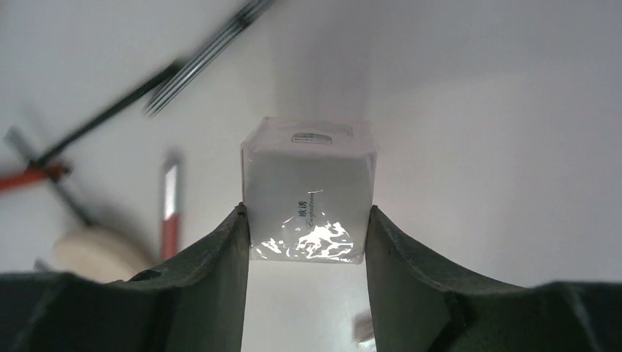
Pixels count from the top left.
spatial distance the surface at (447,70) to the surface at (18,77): 28.5 cm
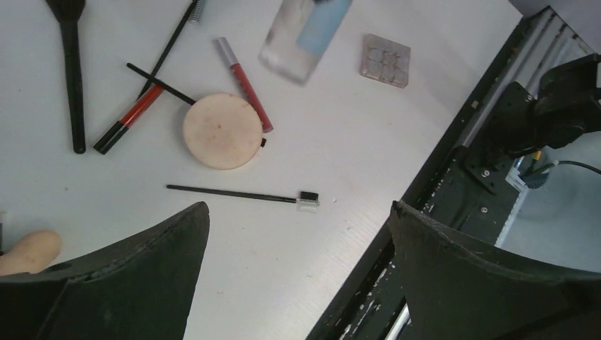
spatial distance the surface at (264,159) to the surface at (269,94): 8.7 cm
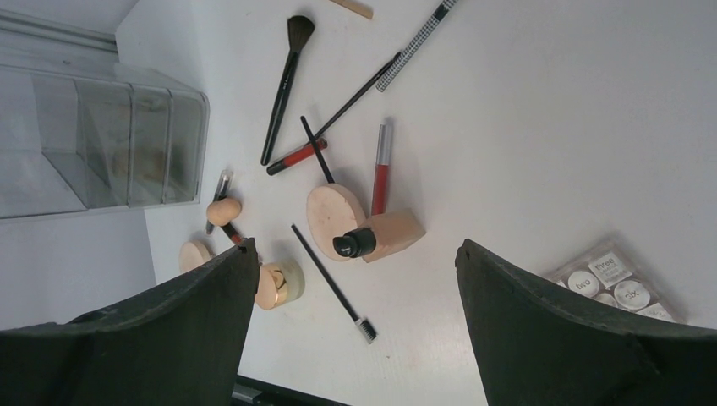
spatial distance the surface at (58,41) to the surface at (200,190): 48.7 cm
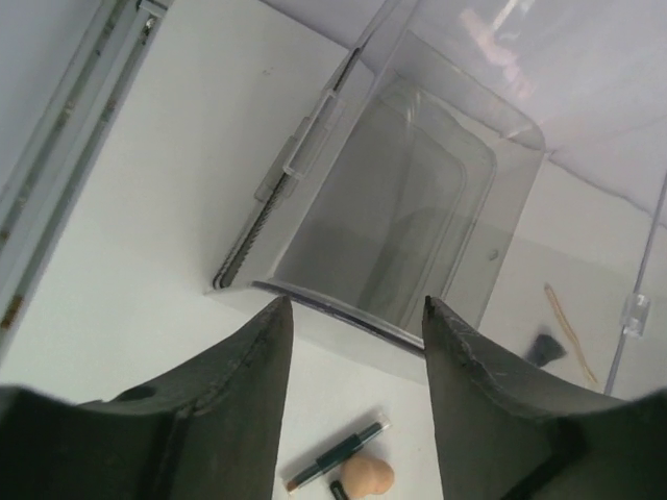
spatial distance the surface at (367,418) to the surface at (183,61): 40.8 cm
